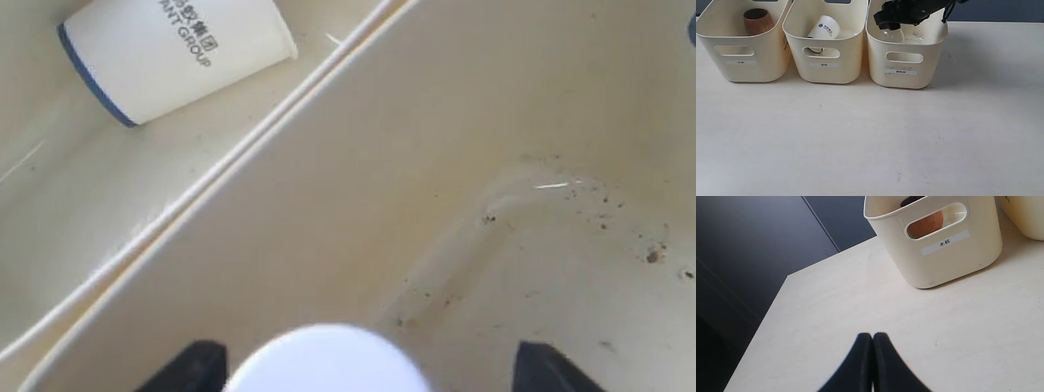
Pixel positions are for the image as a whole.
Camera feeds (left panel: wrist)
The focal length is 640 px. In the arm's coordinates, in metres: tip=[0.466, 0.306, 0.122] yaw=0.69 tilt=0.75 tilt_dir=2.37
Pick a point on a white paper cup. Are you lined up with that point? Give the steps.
White paper cup: at (176, 25)
Going straight down, the gripper lands at: (373, 387)
Error right in the image ≈ -0.092 m
Error up in the image ≈ 0.160 m
Image right, in the arm's axes = (cos(yaw), sin(yaw)) = (cos(0.69), sin(0.69)) = (0.771, 0.637)
Image up, in the arm's axes = (-sin(yaw), cos(yaw)) = (-0.637, 0.771)
Move = error right * image right + error up * image up = -0.092 * (0.771, 0.637) + 0.160 * (-0.637, 0.771) = (-0.173, 0.065) m
New position = tip + move = (0.466, 0.306) + (-0.173, 0.065) = (0.293, 0.371) m
Distance to move = sqrt((-0.173)^2 + 0.065^2) = 0.185 m
Lined up (within 0.02 m)? 0.185 >= 0.02, so no
